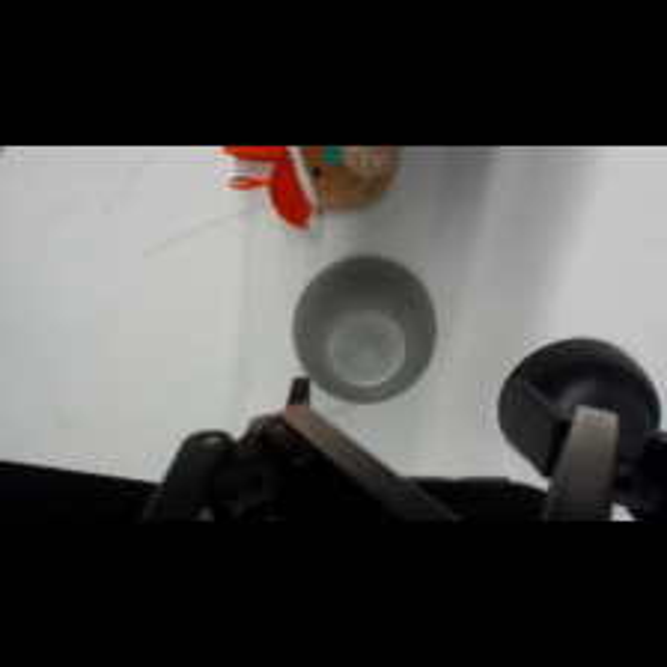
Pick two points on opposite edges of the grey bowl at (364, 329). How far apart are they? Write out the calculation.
True size ≈ 16.4 cm
Edges: (315, 279), (416, 380)
Size in pixels = √((416 − 315)² + (380 − 279)²) = 143 px
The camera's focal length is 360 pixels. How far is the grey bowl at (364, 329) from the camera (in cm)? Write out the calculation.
Distance = focal length × true size / size in pixels = 360 × 16.4 / 143 = 41.3 cm
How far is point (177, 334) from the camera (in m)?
0.458
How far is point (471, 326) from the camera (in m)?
0.441
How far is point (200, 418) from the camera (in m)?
0.489
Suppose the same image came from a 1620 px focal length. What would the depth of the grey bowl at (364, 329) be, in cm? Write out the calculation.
Distance = focal length × true size / size in pixels = 1620 × 16.4 / 143 = 185.8 cm
